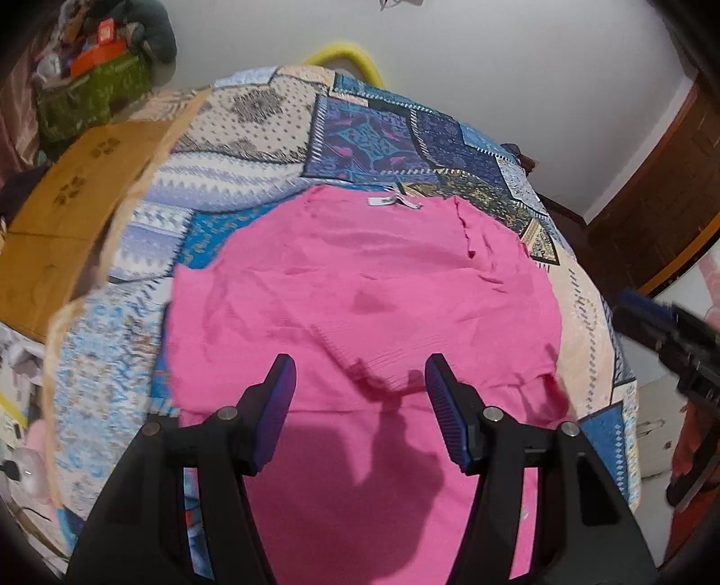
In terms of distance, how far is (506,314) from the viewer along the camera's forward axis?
22.4cm

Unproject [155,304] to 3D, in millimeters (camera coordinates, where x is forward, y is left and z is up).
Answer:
(201, 189, -13)

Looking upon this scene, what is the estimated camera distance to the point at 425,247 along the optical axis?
0.234 metres

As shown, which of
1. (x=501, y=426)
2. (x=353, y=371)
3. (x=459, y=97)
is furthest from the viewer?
(x=459, y=97)

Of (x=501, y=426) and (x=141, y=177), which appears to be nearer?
(x=501, y=426)

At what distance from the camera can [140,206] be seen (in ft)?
0.857

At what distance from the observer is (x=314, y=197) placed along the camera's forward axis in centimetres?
27.6

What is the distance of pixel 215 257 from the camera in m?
0.260

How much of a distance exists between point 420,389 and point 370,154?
14.94 inches

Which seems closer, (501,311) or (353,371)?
(353,371)

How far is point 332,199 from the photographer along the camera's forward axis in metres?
0.273

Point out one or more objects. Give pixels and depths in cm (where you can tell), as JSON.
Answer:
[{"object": "pink garment", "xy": [360, 288], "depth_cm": 20.6}, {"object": "cardboard", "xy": [68, 216]}, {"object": "patchwork bedspread", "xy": [252, 135], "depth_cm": 38.6}]

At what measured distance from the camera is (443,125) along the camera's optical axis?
20.97 inches

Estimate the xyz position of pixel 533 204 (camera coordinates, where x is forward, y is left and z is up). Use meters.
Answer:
(0.524, -0.395, 0.199)

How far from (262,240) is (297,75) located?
18.63 inches

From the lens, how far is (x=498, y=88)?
1029 mm

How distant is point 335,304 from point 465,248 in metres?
0.133

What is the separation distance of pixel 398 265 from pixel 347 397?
0.369 feet
